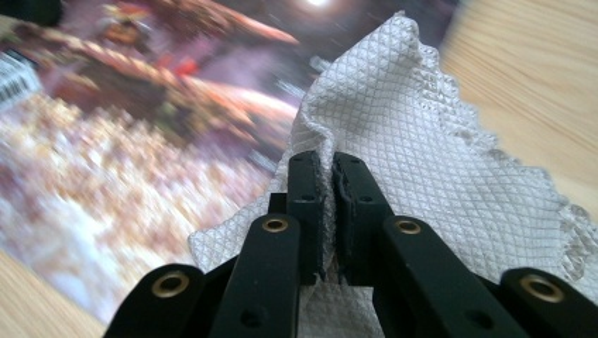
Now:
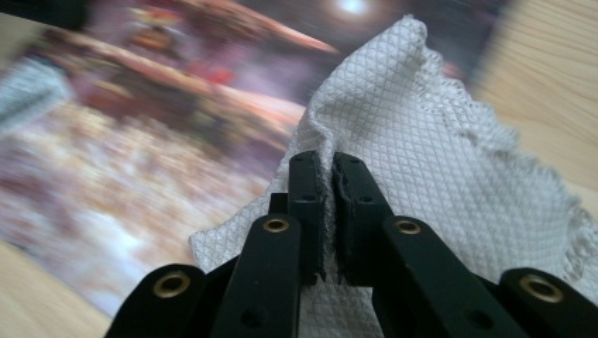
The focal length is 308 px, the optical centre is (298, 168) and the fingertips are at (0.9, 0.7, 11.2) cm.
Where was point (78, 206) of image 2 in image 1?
[44, 193]
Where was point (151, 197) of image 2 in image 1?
[116, 184]
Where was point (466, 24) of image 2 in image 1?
[425, 14]
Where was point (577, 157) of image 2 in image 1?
[533, 140]
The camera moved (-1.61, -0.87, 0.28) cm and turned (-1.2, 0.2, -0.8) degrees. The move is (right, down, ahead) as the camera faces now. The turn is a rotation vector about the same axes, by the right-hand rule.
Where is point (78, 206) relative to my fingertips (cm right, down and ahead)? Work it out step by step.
Match in image 1: (44, 193)
Lens distortion: small
With the camera's turn undone = (44, 193) rotated by (1.2, -0.2, 0.8) degrees = (42, 183)
Parallax in x = 42 - 78 = -36 px
Pixels from centre = 42 - 298 = -256 px
Depth = (focal length × move right - pixels from centre × move ahead) / parallax = (308 × (-1.61) - (-256) × 0.28) / (-36) = (-495.88 - (-71.68)) / (-36) = -424.2 / (-36) = 11.8 cm
Right of the camera = (x - centre x) × depth / focal length = (78 - 298) × 11.8 / 308 = -8.4 cm
Down from the camera = (y - centre y) × depth / focal length = (206 - 168) × 11.8 / 308 = 1.5 cm
From the fingertips = (right, down, depth) - fingertips = (-8.4, 1.5, 11.8) - (0.9, 0.7, 11.2) = (-9.3, 0.8, 0.6) cm
Between the fingers? no
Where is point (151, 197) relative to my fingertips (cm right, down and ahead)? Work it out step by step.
Match in image 1: (116, 184)
Lens distortion: small
With the camera's turn undone = (116, 184) rotated by (1.2, -0.2, 0.8) degrees = (115, 175)
Parallax in x = 115 - 151 = -36 px
Pixels from centre = 115 - 298 = -183 px
Depth = (focal length × move right - pixels from centre × move ahead) / parallax = (308 × (-1.61) - (-183) × 0.28) / (-36) = (-495.88 - (-51.24)) / (-36) = -444.64 / (-36) = 12.4 cm
Right of the camera = (x - centre x) × depth / focal length = (151 - 298) × 12.4 / 308 = -5.9 cm
Down from the camera = (y - centre y) × depth / focal length = (197 - 168) × 12.4 / 308 = 1.2 cm
From the fingertips = (right, down, depth) - fingertips = (-5.9, 1.2, 12.4) - (0.9, 0.7, 11.2) = (-6.8, 0.5, 1.2) cm
Between the fingers? no
